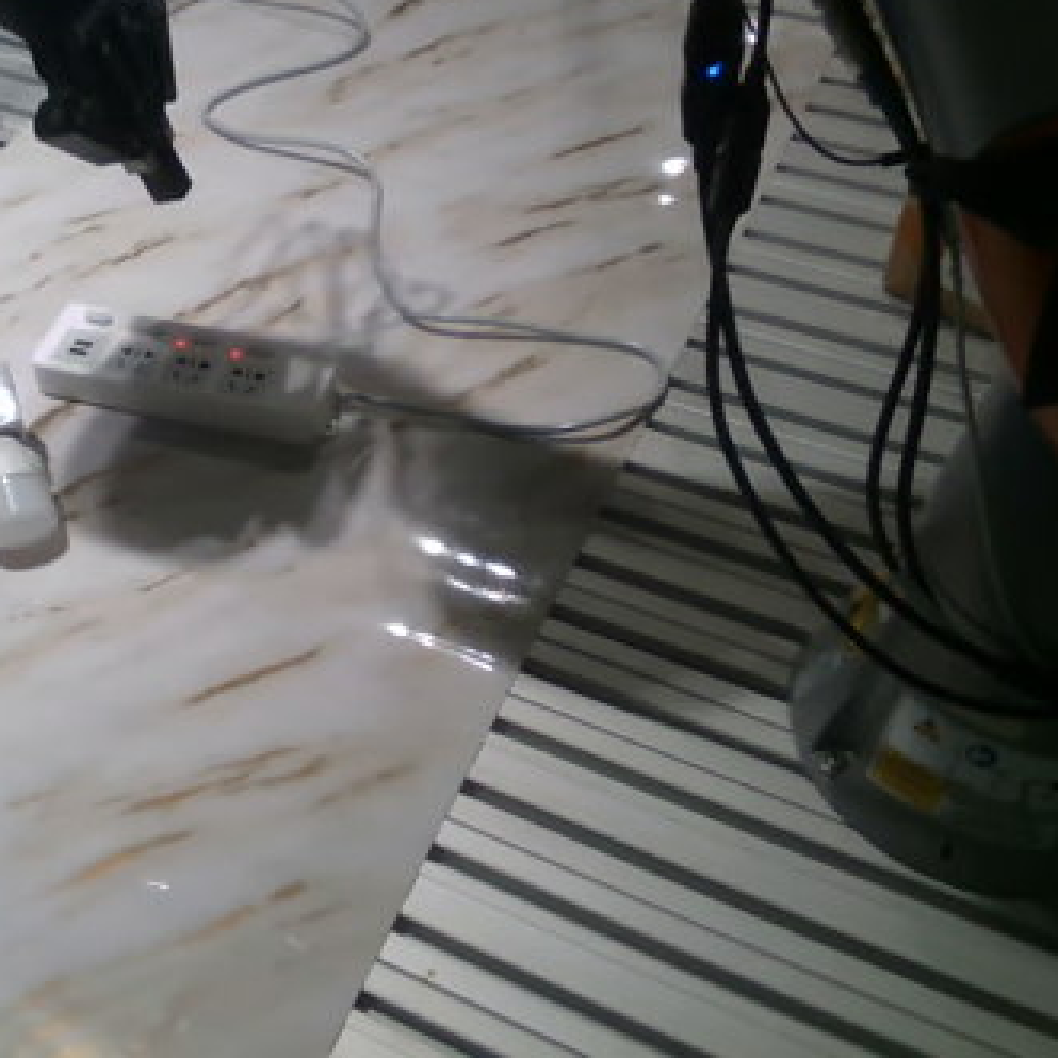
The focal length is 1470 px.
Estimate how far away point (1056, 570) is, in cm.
65.9
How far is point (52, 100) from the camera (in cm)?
76.0
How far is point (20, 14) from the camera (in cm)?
74.4
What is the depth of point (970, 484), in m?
0.69
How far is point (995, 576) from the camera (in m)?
0.67
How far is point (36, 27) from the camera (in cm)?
74.7
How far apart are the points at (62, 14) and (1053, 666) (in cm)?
56.7
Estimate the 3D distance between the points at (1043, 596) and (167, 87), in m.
0.53
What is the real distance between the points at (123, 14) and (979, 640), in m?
0.53
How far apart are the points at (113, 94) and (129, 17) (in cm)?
4.3
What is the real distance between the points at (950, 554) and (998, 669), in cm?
5.7
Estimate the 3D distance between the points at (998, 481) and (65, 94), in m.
0.50
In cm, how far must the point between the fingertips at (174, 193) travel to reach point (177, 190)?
1.5
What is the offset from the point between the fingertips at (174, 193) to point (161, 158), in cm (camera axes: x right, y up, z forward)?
-0.4, 1.4, -2.7
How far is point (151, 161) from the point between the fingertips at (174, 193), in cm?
3.2
